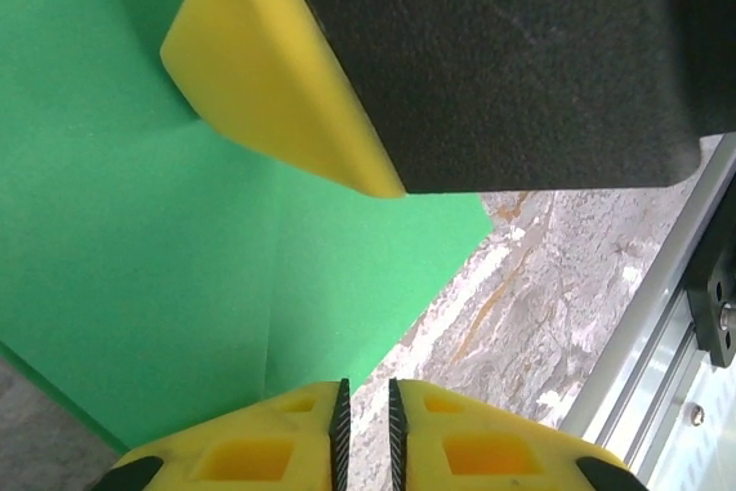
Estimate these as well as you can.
my fingertips and the rail at (665, 334), less than 9.3 cm apart? Format: JSON
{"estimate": false}
